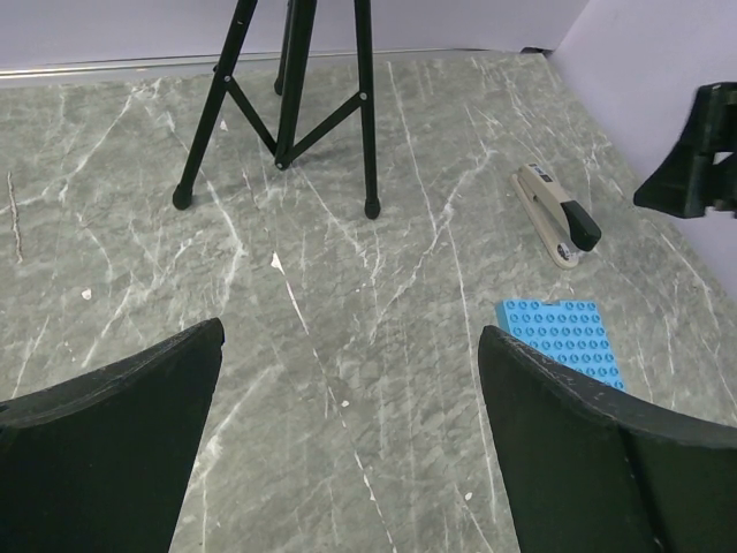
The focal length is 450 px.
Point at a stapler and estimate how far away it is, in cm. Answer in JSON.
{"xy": [569, 233], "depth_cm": 55.7}
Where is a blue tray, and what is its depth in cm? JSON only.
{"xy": [567, 331], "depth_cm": 51.0}
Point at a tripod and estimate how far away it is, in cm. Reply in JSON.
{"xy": [295, 62], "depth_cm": 40.9}
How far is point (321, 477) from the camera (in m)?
0.391
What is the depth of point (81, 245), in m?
0.429
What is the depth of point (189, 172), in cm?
44.1
